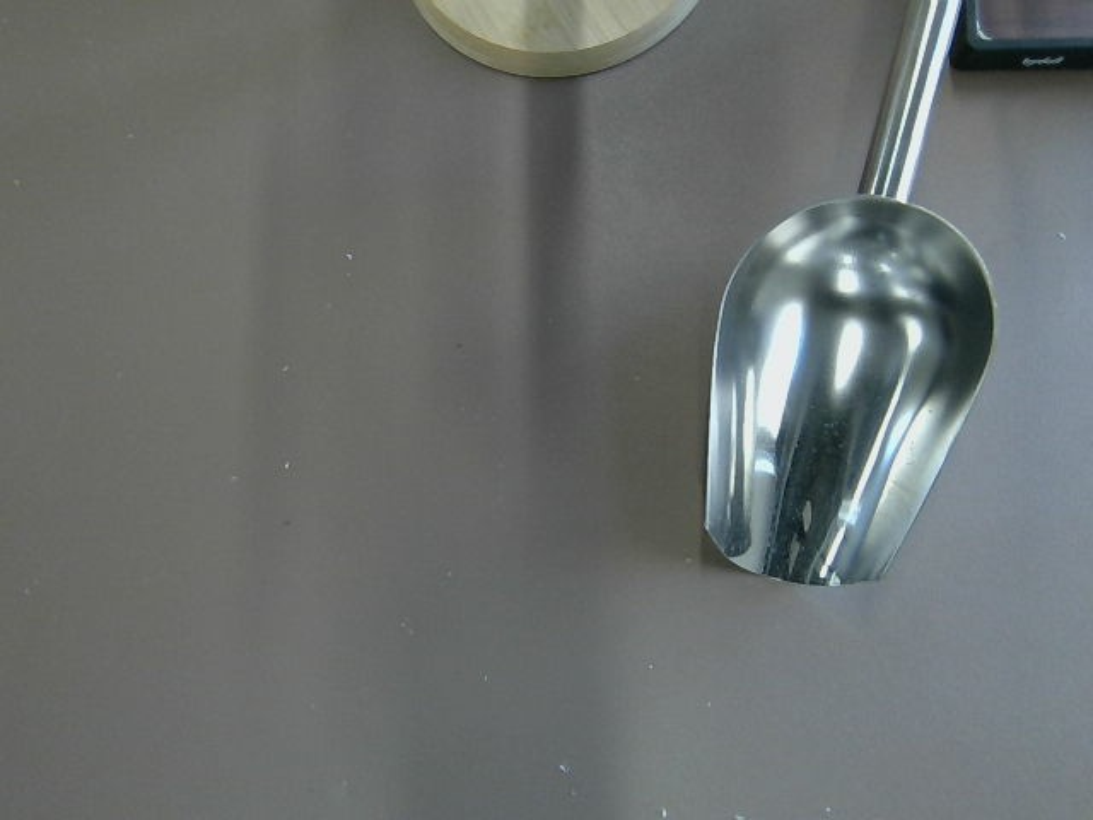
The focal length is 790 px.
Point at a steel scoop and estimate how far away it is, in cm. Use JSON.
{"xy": [846, 393], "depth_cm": 30.4}
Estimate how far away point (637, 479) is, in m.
0.326
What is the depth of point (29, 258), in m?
0.365
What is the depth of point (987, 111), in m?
0.329
